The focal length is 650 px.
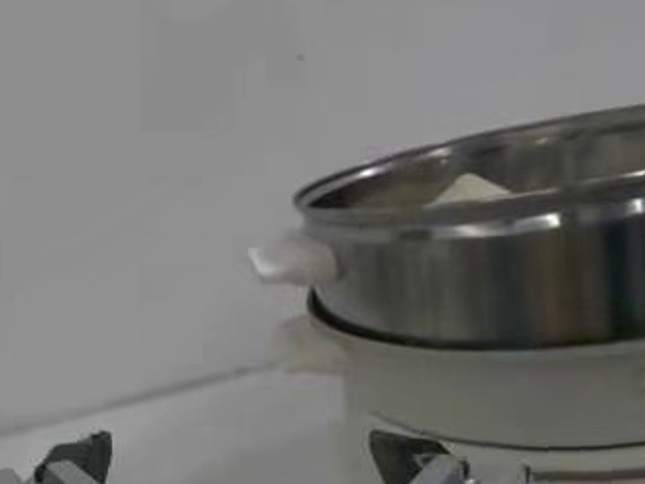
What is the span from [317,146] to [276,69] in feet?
0.298

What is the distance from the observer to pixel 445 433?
35.6 cm

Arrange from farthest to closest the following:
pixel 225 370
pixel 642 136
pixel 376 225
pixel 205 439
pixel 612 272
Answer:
pixel 225 370 > pixel 205 439 > pixel 642 136 > pixel 376 225 > pixel 612 272

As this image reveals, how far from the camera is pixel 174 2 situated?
2.169 ft

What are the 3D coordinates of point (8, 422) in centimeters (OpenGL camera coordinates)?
(-35.8, -20.5, -68.2)

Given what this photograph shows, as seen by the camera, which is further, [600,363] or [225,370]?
[225,370]

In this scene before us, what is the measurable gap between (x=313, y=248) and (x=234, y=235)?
0.336 meters

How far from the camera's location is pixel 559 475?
334mm

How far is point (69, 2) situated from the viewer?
63.6 centimetres

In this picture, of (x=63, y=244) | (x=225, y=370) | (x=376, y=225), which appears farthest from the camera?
(x=225, y=370)

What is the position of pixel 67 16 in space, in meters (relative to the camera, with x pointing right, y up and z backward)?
(-0.257, 0.228, -0.637)

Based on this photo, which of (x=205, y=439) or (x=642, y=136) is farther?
(x=205, y=439)

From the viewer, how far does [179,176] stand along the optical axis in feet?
2.259

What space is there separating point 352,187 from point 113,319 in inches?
13.01

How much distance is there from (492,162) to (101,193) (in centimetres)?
38.5

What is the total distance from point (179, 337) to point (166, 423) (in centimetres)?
11.2

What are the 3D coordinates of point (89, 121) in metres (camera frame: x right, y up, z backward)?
(-0.243, 0.127, -0.657)

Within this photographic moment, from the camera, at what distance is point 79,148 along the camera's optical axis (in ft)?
2.160

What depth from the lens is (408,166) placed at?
1.829 ft

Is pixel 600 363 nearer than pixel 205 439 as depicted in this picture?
Yes

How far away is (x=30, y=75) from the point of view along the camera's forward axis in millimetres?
636

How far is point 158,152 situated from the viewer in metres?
0.679

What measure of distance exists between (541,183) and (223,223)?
31.7 centimetres
